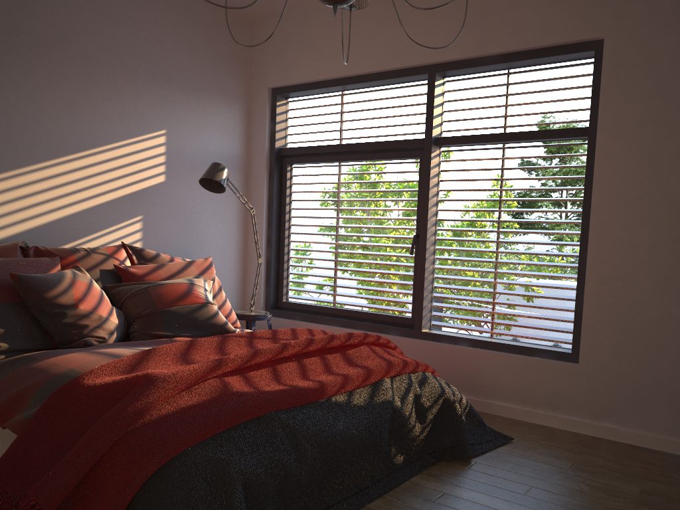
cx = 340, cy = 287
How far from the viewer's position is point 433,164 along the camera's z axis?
4.17 meters

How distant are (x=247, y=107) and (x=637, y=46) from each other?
301 centimetres

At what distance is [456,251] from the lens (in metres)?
4.20

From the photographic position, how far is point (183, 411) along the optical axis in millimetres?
2062

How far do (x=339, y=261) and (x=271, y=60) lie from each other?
177cm

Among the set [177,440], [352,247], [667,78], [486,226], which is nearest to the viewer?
[177,440]

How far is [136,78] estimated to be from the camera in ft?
13.6

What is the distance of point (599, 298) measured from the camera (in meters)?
3.49

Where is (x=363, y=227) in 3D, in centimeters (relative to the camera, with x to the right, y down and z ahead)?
(19, -47, 465)

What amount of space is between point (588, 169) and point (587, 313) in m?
0.87

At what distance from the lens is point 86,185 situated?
154 inches

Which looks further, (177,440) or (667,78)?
(667,78)

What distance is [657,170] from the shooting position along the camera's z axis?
10.8 ft

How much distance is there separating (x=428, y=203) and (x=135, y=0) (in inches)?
97.6

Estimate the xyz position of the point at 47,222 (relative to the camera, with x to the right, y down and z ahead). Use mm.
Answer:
(-1846, -412, 3710)

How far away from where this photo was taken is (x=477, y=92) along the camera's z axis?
159 inches

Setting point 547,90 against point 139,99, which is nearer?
point 547,90

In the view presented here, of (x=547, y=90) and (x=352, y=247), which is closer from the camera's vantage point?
(x=547, y=90)

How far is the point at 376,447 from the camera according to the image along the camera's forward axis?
2.61 metres

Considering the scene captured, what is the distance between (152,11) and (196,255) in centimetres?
180

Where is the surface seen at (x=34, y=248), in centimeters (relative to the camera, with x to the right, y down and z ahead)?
(-179, -23, 345)

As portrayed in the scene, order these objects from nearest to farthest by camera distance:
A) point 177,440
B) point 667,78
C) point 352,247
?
point 177,440, point 667,78, point 352,247

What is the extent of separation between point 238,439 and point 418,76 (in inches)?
122
